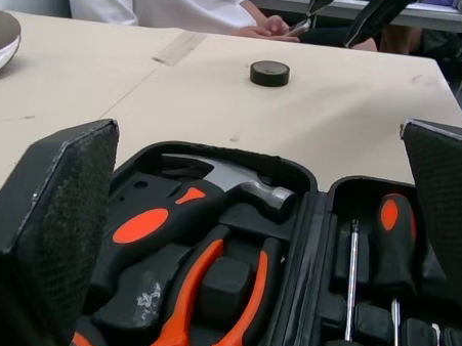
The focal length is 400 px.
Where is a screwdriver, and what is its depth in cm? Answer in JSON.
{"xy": [395, 235], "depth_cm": 23.3}
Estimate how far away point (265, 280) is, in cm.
20.6
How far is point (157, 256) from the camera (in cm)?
21.8
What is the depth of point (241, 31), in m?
0.95
